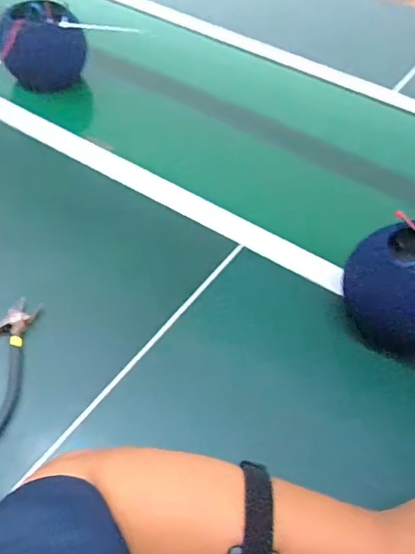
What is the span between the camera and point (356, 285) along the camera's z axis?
0.551 m

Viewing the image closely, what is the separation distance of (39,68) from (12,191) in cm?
28.6

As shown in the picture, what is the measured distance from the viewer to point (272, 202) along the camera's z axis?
1.046 meters

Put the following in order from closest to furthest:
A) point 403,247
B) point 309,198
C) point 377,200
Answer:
point 403,247 < point 377,200 < point 309,198

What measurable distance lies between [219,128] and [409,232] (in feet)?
2.029

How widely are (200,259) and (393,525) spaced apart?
0.372m

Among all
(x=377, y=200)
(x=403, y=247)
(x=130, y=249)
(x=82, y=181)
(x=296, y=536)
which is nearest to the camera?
(x=296, y=536)

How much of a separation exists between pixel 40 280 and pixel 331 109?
64.1 centimetres

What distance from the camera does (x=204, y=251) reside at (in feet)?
2.054

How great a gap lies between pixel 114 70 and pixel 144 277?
0.649 metres

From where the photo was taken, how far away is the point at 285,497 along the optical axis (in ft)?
1.186

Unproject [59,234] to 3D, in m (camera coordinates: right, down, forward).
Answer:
(-0.195, -0.054, 0.652)

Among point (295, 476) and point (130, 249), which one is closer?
point (295, 476)

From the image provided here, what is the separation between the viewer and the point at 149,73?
107.4cm

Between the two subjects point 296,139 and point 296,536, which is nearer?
point 296,536

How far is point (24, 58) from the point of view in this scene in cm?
83.6

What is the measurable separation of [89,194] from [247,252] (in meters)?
0.243

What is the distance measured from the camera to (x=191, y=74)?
1.057 m

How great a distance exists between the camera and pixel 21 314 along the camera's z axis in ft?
1.695

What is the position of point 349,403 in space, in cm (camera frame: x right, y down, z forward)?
(16.2, 14.5, 55.8)

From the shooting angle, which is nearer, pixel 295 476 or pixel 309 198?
pixel 295 476

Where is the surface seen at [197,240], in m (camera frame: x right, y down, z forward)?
(-0.013, -0.044, 0.639)

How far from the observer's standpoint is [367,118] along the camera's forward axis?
0.941 meters
